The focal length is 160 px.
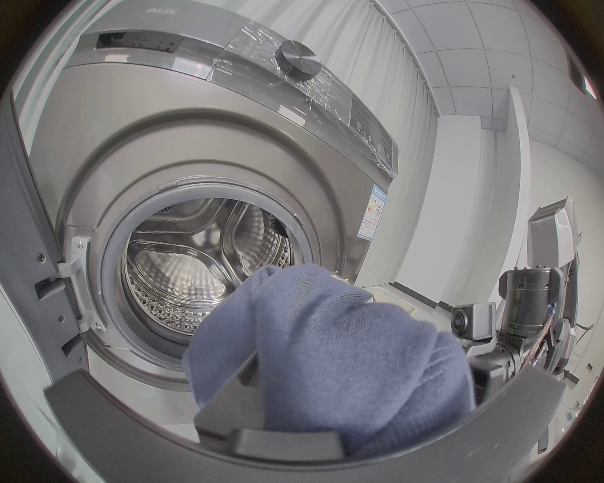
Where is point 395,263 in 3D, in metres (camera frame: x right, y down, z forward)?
(1.278, 0.308, 2.017)

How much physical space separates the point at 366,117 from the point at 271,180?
21.7cm

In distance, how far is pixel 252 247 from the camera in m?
0.548

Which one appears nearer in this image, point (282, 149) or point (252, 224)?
point (282, 149)

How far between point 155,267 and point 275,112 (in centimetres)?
49.6

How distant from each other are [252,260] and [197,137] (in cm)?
46.6

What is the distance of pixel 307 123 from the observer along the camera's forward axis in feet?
0.617

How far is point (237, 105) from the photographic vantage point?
138 mm

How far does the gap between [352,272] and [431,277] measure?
7.473ft

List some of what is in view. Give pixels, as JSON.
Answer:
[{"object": "garment", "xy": [339, 353]}]

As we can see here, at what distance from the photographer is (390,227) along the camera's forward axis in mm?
1603

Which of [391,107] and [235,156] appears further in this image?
[391,107]

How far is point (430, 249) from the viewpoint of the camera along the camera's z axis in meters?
1.904

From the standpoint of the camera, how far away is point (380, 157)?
10.95 inches

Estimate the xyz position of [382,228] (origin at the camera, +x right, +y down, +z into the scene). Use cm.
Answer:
(78.9, -12.8, 149.4)

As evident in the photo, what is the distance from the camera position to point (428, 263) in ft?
6.236

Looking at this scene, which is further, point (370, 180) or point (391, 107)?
point (391, 107)

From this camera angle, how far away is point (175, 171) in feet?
0.457
